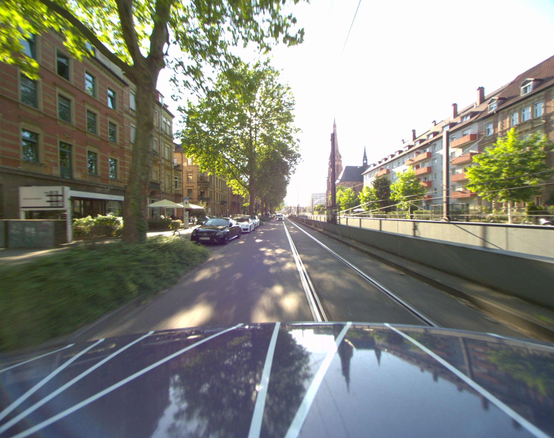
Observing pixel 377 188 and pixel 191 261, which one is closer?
pixel 191 261

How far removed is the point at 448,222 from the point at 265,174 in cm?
2031

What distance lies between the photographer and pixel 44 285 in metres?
3.17

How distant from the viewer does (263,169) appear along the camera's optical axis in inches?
1044

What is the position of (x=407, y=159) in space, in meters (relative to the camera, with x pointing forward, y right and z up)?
(49.99, 31.22, 14.10)

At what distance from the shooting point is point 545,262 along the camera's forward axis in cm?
910

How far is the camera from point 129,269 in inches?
175

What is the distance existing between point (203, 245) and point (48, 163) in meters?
13.6

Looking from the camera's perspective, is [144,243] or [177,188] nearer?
[144,243]

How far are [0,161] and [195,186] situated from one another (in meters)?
33.7

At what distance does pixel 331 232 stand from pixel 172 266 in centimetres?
1144

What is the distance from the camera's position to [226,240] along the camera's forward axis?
10.8 meters

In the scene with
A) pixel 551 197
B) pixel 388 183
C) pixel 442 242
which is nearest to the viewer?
pixel 442 242

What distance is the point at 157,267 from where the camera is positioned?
4941 mm

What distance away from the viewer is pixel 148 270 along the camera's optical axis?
472 centimetres

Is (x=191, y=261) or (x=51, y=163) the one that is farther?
(x=51, y=163)

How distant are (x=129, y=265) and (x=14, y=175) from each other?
1552 centimetres

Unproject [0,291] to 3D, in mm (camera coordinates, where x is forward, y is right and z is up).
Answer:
(2911, -3781, -987)

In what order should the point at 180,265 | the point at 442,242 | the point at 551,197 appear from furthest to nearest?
the point at 551,197
the point at 442,242
the point at 180,265

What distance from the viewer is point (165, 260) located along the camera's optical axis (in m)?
5.19

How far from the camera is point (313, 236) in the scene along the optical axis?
1488 centimetres

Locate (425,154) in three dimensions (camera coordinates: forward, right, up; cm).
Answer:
(4195, 2989, 1283)

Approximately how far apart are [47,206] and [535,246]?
73.7ft
